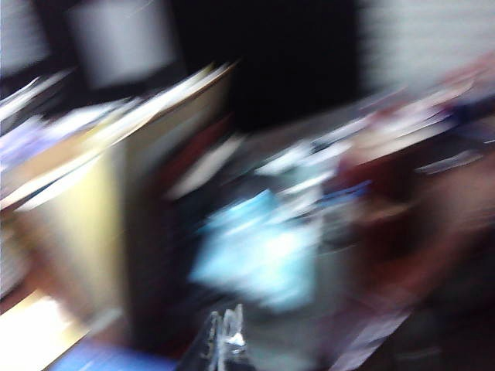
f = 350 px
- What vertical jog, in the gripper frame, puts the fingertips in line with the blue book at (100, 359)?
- 0.344m down
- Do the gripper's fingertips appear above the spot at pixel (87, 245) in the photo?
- no
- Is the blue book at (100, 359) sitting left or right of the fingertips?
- left
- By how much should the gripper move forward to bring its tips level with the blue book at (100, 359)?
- around 0.201m
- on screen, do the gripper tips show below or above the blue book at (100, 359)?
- above
